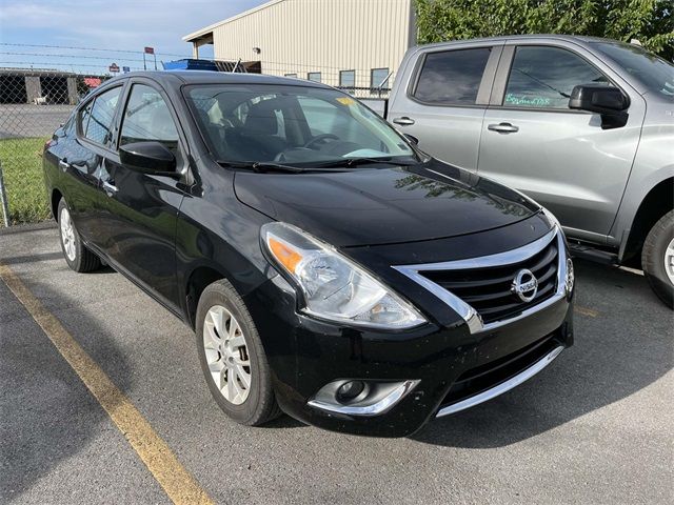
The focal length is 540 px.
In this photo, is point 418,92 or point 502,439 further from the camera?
point 418,92

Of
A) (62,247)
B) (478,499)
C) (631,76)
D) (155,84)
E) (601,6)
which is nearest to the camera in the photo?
(478,499)

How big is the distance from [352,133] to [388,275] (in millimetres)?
1718

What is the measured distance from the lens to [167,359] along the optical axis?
3260mm

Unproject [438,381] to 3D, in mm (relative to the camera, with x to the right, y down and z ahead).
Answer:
(400, 508, 2133)

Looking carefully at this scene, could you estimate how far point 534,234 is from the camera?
8.50 ft

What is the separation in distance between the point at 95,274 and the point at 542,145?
3.90 m

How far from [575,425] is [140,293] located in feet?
10.5

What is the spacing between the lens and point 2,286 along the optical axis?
14.6 feet

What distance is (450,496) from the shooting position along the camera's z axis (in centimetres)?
219

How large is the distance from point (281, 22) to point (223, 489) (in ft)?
87.0

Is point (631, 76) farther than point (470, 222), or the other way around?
point (631, 76)

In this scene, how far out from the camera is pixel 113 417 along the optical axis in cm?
268

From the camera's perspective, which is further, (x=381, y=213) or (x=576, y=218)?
(x=576, y=218)

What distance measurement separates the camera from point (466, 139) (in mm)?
4863

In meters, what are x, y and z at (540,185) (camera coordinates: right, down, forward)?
(1.66, -0.54, 4.41)

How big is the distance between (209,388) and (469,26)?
30.0 ft

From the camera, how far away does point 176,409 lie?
108 inches

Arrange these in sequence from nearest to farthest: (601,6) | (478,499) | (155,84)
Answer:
(478,499) < (155,84) < (601,6)

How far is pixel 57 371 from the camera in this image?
3109 mm

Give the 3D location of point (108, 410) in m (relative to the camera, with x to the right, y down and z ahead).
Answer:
(-1.15, 0.80, 2.73)

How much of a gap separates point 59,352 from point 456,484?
97.4 inches

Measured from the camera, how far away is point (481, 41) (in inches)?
199
